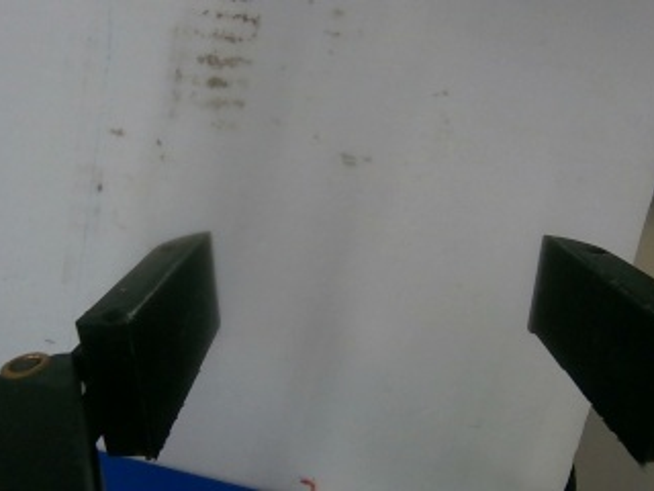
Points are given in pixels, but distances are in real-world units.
est. distance pixel (x=581, y=144) to pixel (x=616, y=330) - 7.3 in
range pixel (x=350, y=373) to pixel (x=422, y=342) - 1.7 in
dist pixel (x=448, y=410) to pixel (x=268, y=416) - 4.0 in
pixel (x=581, y=144) z-depth - 9.1 in
depth of pixel (x=616, y=330) - 3.1 in
